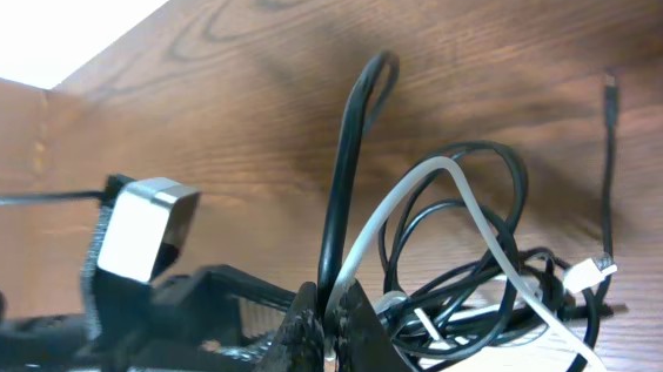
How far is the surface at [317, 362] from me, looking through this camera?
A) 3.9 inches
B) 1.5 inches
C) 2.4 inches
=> C)
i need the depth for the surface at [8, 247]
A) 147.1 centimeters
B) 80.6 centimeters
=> B)
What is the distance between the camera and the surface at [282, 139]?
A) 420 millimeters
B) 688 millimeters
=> A)
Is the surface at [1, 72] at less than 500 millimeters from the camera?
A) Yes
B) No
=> B)
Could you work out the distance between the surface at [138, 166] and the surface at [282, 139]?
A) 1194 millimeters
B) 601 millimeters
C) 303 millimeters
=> C)
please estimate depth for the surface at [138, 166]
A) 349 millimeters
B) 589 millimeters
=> B)
